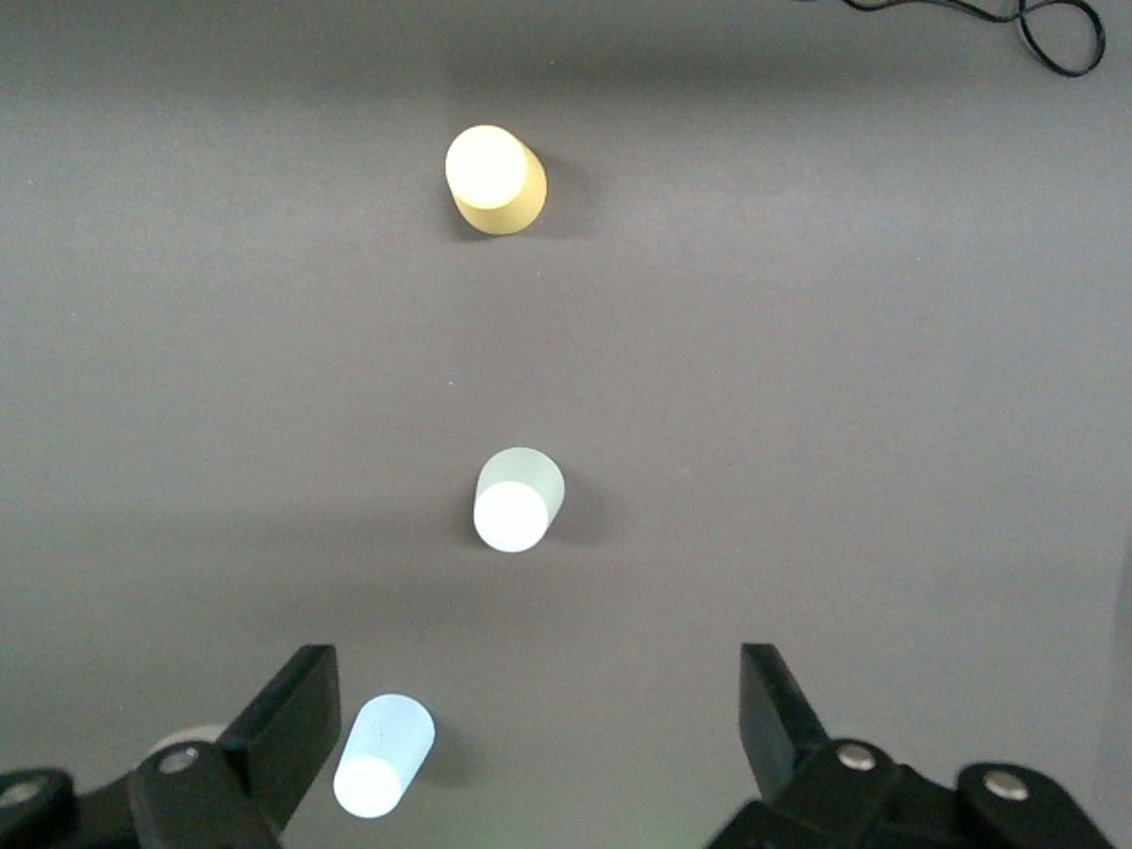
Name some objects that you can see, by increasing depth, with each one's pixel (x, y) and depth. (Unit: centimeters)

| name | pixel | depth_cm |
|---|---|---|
| yellow cylinder | [494, 181] | 47.4 |
| light blue cylinder | [520, 490] | 51.2 |
| light blue cylinder | [391, 736] | 58.3 |

